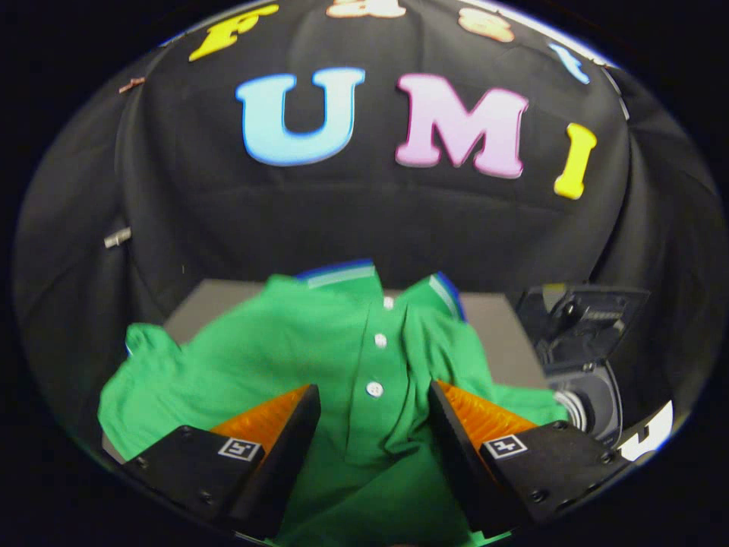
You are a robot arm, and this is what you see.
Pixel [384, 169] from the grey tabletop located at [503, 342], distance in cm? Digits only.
54.2
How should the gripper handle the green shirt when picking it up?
Pinch a fold of the fabric gently and lift slowly, avoiding pulling on the buttons.
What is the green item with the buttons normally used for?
Wearing on the upper body
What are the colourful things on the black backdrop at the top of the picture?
Letters
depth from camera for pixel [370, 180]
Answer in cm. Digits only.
58.8
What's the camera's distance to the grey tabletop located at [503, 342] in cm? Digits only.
19.3
